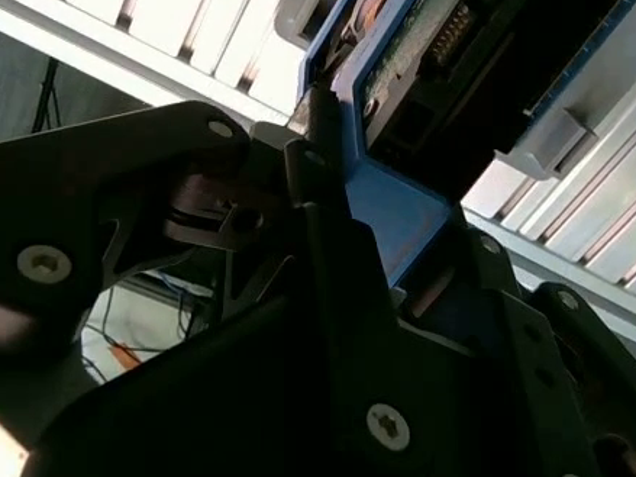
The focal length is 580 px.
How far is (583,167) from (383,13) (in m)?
0.27

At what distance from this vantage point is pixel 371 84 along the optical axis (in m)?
0.15

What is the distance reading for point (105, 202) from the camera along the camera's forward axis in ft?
0.30

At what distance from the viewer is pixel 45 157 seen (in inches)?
3.44

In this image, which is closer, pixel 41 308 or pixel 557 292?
pixel 41 308

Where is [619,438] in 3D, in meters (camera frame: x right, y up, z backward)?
(0.050, -0.033, -0.097)

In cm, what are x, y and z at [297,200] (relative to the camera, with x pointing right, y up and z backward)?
(-0.4, 0.7, -10.4)

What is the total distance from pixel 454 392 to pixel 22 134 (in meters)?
1.44

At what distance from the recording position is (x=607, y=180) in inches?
15.07

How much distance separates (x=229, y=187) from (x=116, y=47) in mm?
278

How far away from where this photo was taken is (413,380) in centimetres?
7.6

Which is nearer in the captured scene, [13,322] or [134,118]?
[13,322]

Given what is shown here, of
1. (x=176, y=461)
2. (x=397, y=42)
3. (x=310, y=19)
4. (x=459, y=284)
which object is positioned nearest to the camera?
(x=176, y=461)

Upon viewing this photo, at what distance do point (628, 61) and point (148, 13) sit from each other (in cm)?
28.7

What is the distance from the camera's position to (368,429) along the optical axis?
0.07 meters

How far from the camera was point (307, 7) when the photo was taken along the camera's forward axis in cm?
31.3

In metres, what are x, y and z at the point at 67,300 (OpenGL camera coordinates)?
(-0.030, -0.007, -0.071)

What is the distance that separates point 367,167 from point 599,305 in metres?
0.39

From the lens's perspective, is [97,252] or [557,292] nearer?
[97,252]

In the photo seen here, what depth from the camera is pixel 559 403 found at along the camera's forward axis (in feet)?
0.28

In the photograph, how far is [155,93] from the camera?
35.9 centimetres

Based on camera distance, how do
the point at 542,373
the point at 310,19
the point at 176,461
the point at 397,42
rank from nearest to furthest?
the point at 176,461 → the point at 542,373 → the point at 397,42 → the point at 310,19
